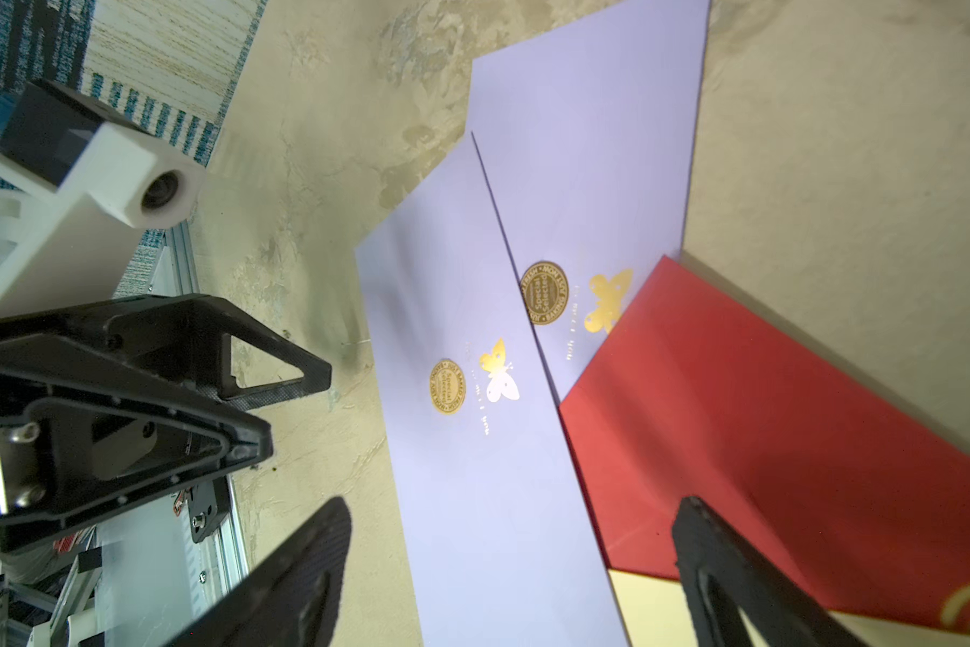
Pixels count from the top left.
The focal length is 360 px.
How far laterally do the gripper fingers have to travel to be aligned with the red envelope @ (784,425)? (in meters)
0.078 m right or so.

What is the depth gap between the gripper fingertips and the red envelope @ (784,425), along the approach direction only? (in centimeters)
Around 1.9 cm to go.

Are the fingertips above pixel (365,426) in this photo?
No.

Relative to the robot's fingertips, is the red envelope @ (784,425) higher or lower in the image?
The red envelope @ (784,425) is higher in the image.

